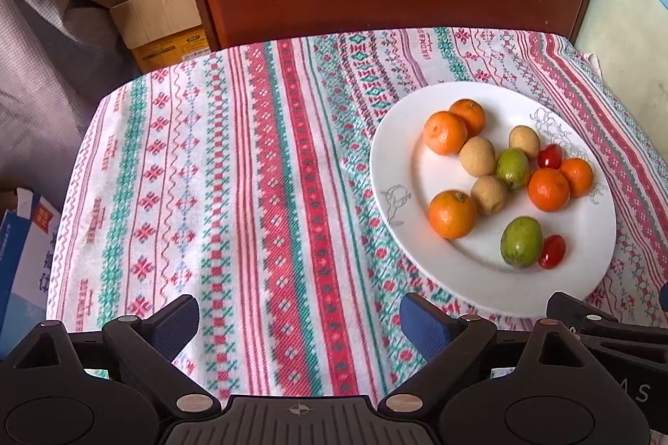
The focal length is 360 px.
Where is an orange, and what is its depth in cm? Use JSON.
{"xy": [452, 214], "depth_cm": 20.0}
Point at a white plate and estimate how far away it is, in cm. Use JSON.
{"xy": [407, 173], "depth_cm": 24.0}
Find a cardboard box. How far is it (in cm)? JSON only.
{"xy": [8, 246], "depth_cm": 33.7}
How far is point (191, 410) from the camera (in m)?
0.06
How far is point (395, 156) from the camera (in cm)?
24.6
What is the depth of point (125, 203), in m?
0.26
